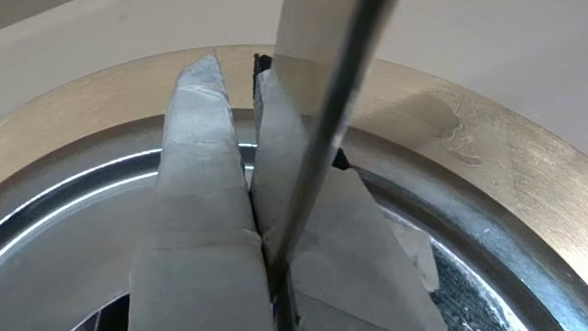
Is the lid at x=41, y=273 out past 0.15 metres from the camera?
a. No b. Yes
b. Yes

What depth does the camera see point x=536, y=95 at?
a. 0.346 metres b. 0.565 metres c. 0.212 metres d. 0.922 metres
c. 0.212 metres

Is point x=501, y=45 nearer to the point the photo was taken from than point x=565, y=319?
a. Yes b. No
b. No

